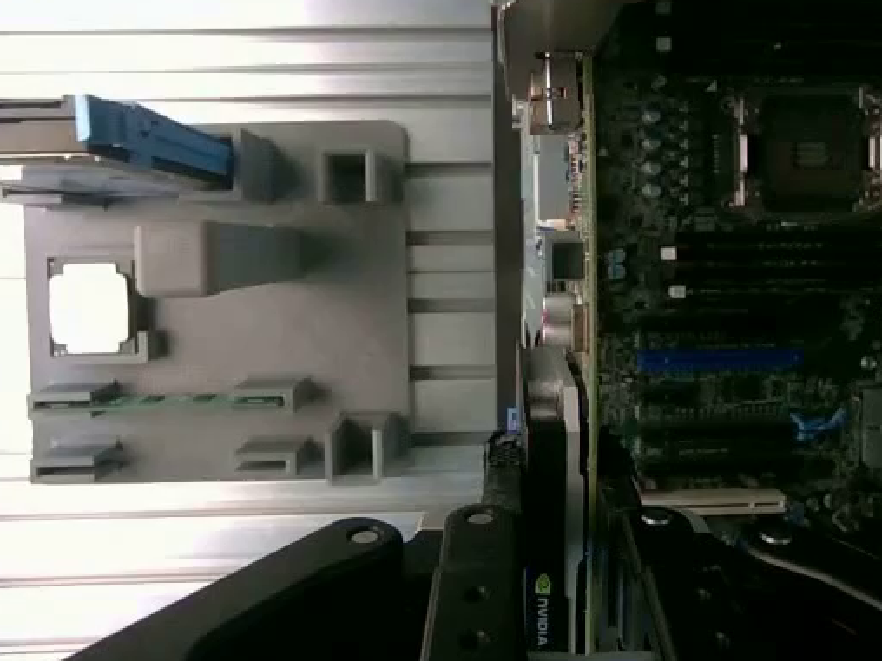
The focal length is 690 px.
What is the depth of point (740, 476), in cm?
39.3
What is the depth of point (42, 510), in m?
0.40
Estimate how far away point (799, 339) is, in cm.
39.4
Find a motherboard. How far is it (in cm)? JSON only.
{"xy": [822, 170], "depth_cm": 38.9}
